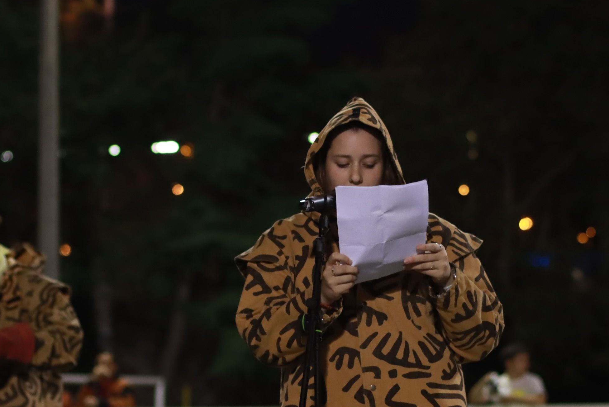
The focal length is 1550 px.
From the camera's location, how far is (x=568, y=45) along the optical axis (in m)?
38.2

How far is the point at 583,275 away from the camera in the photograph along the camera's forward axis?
4628 cm

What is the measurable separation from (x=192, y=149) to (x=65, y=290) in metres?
24.2

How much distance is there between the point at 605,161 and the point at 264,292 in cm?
3569

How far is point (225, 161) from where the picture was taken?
1228 inches

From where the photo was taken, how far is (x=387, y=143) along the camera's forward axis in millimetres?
4526

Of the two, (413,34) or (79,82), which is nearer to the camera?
(79,82)

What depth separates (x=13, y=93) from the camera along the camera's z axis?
30.3 metres

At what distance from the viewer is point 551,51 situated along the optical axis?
3812 centimetres

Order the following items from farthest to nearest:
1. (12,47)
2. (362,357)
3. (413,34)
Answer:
(413,34), (12,47), (362,357)

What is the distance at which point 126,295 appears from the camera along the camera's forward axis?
33082 mm

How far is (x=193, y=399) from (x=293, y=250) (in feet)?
105

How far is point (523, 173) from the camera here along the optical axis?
39746 mm

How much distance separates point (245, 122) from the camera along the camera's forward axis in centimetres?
3178

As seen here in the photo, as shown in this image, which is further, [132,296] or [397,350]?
[132,296]

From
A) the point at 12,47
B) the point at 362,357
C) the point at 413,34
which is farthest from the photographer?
the point at 413,34

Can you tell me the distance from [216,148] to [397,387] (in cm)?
2719

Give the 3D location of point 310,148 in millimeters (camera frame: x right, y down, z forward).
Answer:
(18, -159, 4456)

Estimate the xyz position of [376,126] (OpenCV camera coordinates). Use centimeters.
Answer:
(21, -22, 449)

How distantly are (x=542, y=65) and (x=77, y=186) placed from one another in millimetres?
12561

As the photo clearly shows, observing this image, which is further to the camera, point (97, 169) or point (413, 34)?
point (413, 34)

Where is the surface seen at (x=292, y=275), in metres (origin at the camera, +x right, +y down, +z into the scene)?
(-0.04, 0.21, 4.52)

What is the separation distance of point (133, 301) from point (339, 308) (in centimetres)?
2946
